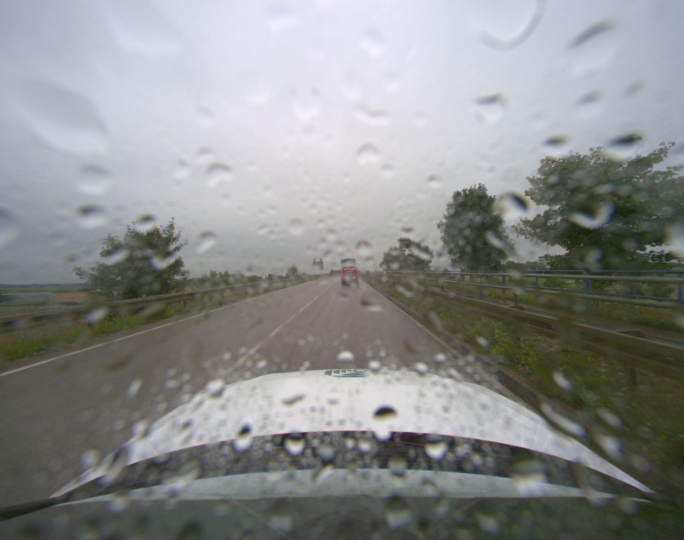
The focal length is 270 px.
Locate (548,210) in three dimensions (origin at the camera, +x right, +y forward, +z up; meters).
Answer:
(7.97, 10.33, 2.26)

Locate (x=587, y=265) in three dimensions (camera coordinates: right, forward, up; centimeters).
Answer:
(887, 965, 14)

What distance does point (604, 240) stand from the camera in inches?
417

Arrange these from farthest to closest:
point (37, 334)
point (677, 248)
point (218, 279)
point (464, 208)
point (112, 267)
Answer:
point (218, 279)
point (464, 208)
point (112, 267)
point (677, 248)
point (37, 334)

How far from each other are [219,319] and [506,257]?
1988cm

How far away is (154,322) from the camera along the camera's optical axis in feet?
27.9

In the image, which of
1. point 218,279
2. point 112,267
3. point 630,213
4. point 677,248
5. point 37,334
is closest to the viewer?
point 37,334

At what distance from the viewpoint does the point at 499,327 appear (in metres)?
5.54

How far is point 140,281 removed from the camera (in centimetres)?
1414

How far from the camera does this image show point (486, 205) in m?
18.5

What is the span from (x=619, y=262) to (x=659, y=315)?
14.3ft

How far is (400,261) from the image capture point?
164 ft

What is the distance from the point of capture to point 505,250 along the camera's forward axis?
59.0 feet

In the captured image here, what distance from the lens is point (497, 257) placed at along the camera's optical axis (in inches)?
762

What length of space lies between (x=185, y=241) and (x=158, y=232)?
4.64 ft

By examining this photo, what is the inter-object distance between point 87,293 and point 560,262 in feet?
69.8

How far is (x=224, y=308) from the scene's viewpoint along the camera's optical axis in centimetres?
1133

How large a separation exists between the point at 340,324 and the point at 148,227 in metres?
12.6

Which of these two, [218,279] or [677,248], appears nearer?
[677,248]

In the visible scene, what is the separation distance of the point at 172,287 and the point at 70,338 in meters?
8.07

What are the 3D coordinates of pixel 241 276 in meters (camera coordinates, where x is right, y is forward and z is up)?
(-8.48, 22.81, -0.56)

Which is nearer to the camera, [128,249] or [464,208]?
[128,249]

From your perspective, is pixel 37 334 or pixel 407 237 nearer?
pixel 37 334
